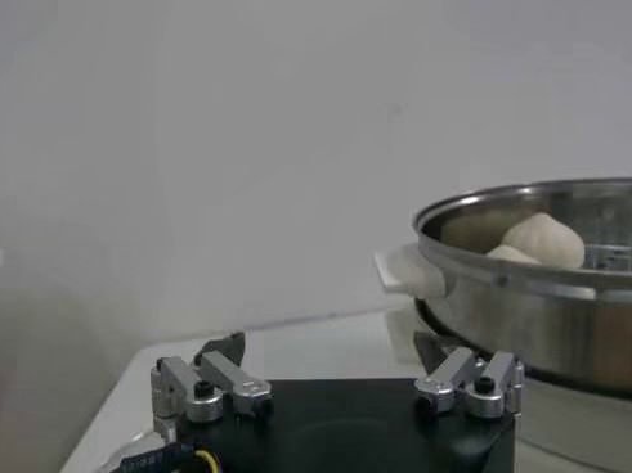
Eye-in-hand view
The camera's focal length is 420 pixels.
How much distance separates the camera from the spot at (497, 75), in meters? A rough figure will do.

0.64 meters

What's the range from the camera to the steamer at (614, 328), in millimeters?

222 millimeters

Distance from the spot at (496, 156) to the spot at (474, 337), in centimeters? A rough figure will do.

47 centimeters

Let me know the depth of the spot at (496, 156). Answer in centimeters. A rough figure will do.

67 centimeters

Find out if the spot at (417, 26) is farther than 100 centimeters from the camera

nope

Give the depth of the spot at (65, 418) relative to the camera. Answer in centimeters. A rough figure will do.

71 centimeters

